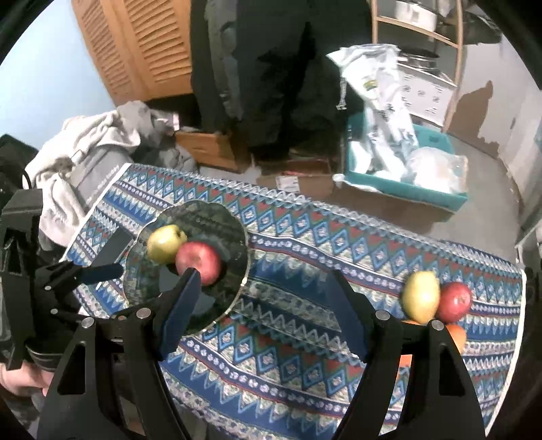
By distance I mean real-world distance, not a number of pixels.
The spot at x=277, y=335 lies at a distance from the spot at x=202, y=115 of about 0.656 meters.
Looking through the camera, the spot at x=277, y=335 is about 0.248 meters away.
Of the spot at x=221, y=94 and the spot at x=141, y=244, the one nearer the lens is the spot at x=141, y=244.
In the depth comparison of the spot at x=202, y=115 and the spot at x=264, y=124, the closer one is the spot at x=264, y=124.
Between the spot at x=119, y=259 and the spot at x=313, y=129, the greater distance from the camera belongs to the spot at x=313, y=129.
